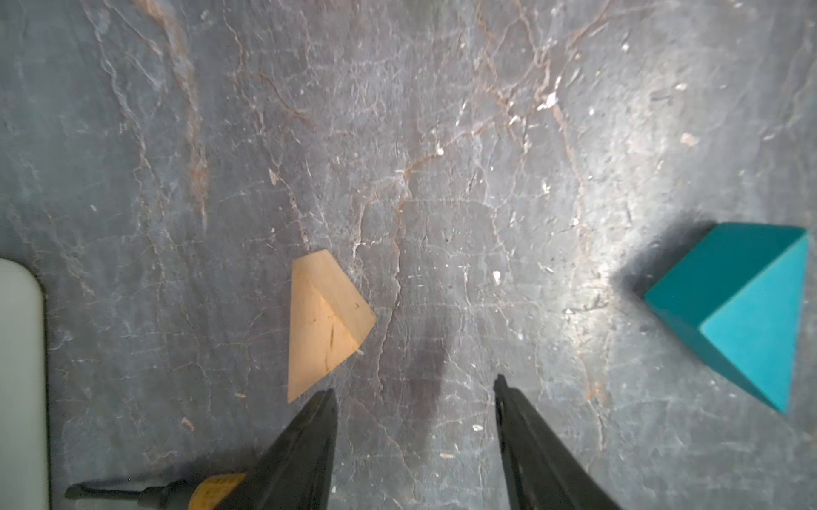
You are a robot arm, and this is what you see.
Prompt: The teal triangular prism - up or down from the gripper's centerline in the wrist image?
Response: up

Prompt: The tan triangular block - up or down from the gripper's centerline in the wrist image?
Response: up

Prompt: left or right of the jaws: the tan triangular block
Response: left

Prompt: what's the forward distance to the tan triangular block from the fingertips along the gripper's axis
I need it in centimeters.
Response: 5.2 cm

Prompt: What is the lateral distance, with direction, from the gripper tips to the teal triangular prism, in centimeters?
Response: right: 10.4 cm

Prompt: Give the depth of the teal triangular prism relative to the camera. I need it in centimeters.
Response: 9.4 cm

